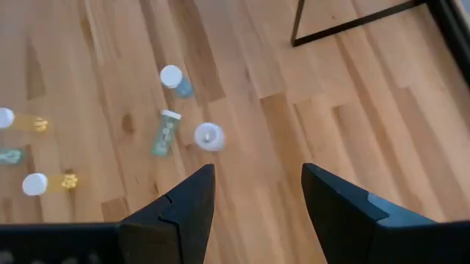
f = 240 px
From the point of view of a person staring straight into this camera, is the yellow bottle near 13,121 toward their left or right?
Right
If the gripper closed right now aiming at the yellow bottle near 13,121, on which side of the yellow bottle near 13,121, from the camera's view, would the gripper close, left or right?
Right
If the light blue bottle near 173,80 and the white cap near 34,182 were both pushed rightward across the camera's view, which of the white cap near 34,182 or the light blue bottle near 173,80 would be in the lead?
The light blue bottle
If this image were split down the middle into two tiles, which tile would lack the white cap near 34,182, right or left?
Right
